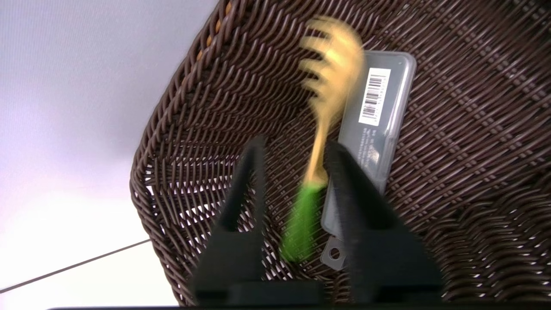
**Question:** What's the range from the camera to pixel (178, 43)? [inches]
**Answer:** ~6.3 inches

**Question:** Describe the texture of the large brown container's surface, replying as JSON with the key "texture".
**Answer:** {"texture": "woven wicker"}

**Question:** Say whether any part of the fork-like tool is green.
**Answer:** Yes, one end is green.

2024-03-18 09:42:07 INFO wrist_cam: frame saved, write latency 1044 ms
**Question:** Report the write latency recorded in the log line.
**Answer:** The write latency was 1044 ms.

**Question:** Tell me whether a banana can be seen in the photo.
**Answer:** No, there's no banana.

